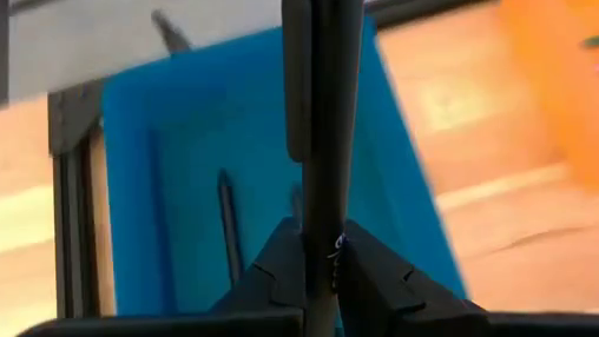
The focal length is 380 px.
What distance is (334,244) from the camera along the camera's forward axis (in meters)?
0.09

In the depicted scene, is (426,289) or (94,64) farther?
(94,64)

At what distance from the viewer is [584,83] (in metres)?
0.27

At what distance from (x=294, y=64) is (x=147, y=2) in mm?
1646

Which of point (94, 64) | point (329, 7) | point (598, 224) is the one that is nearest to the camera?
point (329, 7)

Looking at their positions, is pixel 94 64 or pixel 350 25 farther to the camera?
pixel 94 64

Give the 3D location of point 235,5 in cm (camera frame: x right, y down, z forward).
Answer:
(-24.1, -61.0, 142.7)

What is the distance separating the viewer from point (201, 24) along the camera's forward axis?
1.41 m

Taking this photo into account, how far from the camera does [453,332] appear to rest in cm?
4.4

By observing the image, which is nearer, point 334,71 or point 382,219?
point 334,71

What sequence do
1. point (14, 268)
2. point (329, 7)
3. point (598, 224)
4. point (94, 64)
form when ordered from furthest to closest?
point (94, 64)
point (14, 268)
point (598, 224)
point (329, 7)

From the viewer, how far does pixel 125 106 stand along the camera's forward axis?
266mm

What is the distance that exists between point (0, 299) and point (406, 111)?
1.121ft

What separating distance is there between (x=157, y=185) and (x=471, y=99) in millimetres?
249

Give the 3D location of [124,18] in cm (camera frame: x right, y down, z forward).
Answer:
(-67.7, -58.1, 145.5)

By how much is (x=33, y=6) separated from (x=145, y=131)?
1.71 m

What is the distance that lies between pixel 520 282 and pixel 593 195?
81 millimetres

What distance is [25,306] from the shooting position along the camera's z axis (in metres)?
0.27

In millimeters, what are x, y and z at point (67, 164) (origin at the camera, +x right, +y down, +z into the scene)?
(-188, -3, 302)

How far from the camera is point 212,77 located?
0.29 m

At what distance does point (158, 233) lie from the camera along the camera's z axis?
267 millimetres

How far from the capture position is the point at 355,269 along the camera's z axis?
8.1 centimetres

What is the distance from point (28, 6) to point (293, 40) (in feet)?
6.43
